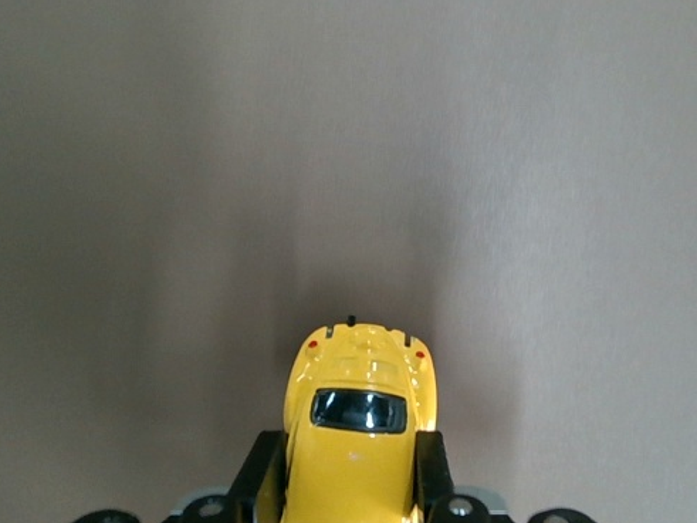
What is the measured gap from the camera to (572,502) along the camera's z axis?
6.78 inches

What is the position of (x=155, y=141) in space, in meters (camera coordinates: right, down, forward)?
(-0.063, -0.039, 0.183)

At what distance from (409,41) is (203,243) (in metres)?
0.093

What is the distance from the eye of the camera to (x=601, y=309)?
0.170 m

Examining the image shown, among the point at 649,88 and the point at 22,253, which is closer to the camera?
the point at 649,88

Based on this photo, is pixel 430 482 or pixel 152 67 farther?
pixel 152 67

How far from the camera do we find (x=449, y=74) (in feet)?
0.572

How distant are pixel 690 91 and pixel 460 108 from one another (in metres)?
0.073

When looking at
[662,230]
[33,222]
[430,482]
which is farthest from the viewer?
[33,222]

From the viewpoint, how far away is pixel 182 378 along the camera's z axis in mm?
184

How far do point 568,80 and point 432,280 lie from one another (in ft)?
0.255

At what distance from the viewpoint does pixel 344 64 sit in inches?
6.98

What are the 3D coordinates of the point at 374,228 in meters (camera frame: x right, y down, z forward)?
(0.008, -0.011, 0.177)

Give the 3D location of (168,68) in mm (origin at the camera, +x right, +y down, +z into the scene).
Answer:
(-59, -63, 183)

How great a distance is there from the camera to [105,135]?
0.607ft

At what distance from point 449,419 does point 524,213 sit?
0.070 metres

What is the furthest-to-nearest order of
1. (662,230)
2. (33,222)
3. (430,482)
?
(33,222) > (662,230) > (430,482)

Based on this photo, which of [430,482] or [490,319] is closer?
[430,482]

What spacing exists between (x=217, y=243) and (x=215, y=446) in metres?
0.066

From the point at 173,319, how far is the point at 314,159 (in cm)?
6.9

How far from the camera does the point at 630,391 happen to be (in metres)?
0.169

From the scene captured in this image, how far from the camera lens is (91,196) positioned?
186 millimetres

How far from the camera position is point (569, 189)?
6.72 inches
